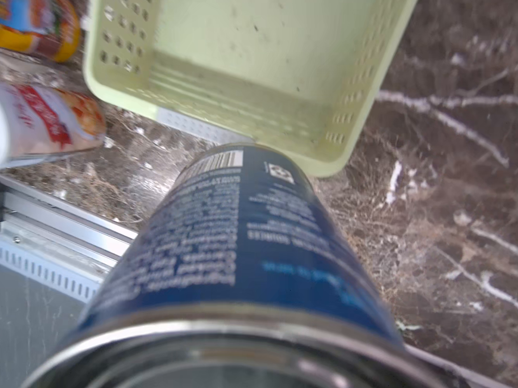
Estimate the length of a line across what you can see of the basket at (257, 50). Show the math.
True span ≈ 21.7 cm
Edge pixels: (83, 70), (386, 70)
Span in the image = 386 - 83 = 303 px
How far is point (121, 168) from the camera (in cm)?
31.6
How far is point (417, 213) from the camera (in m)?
0.262
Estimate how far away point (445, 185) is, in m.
0.251
